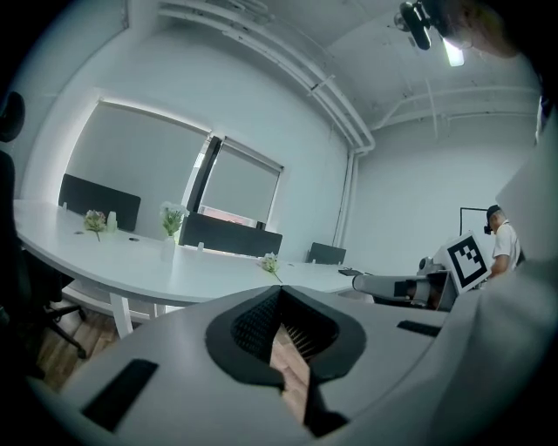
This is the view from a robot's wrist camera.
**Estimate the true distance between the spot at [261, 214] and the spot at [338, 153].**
Looks like 153 cm.

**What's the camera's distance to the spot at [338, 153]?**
Close to 178 cm.

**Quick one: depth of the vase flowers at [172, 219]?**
Depth: 52 cm.

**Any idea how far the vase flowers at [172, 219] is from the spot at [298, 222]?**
115 cm

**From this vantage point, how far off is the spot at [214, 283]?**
I'd estimate 49 cm.

